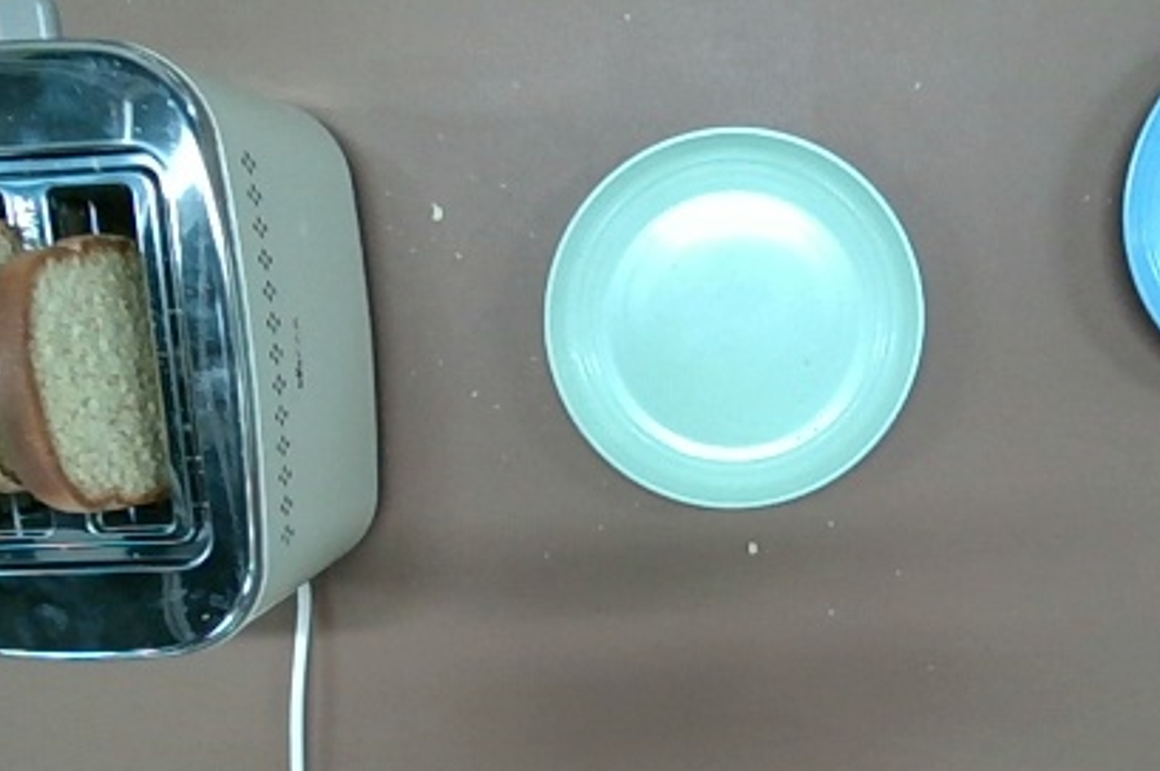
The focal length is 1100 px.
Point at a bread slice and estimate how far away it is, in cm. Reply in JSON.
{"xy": [75, 375], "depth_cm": 41.2}
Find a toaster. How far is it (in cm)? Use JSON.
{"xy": [38, 128], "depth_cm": 41.9}
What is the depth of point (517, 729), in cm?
65.1
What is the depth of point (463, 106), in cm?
58.5
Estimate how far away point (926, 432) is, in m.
0.606
